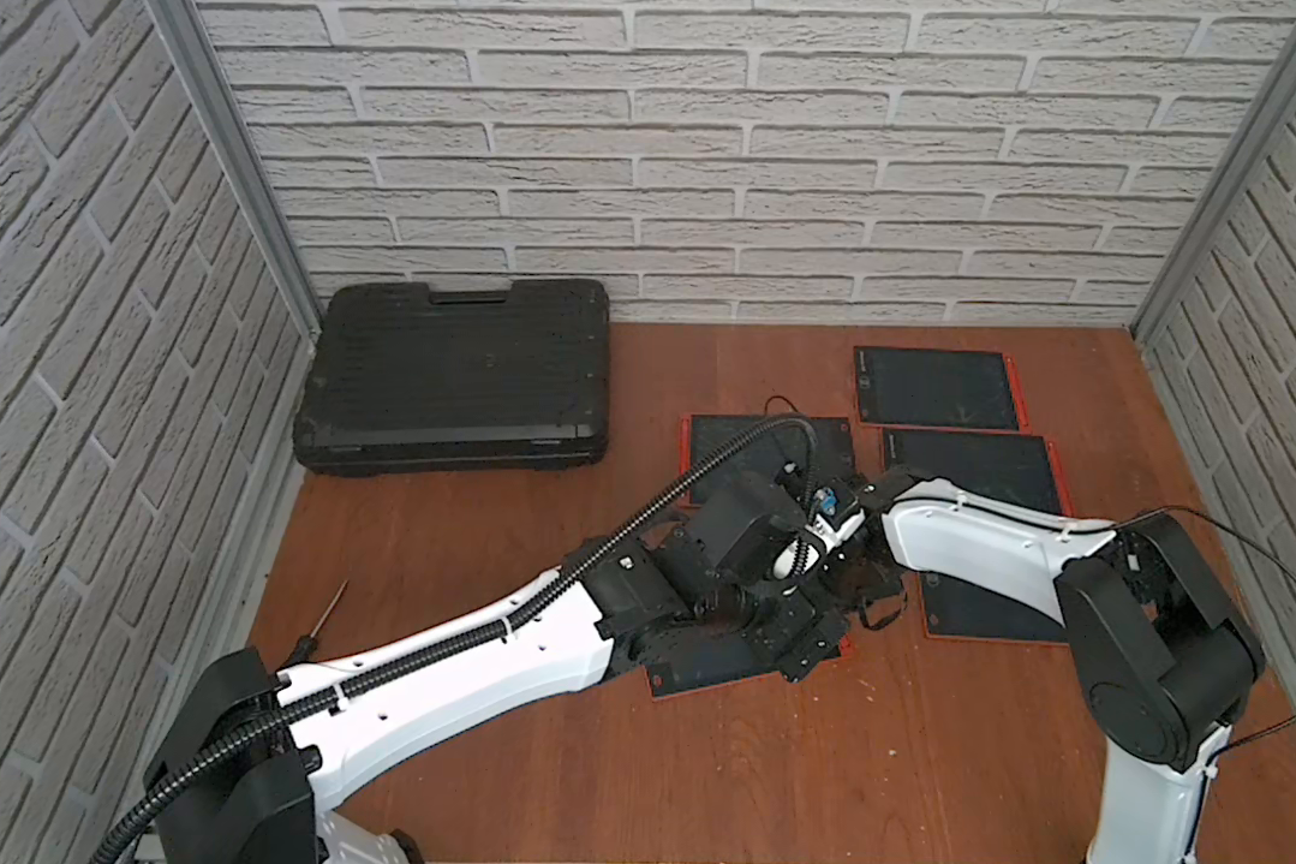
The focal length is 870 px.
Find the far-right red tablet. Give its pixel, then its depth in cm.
(939, 387), 116.1 cm
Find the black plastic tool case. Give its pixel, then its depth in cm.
(400, 376), 106.9 cm
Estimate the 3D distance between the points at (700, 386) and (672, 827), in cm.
55.3
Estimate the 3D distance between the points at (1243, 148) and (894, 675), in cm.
73.5
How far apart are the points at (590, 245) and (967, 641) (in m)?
0.680
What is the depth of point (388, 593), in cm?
97.3
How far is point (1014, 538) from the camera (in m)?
0.589
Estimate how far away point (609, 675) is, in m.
0.542
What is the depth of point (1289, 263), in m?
0.978
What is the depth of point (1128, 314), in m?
1.253
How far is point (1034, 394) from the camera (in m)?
1.155
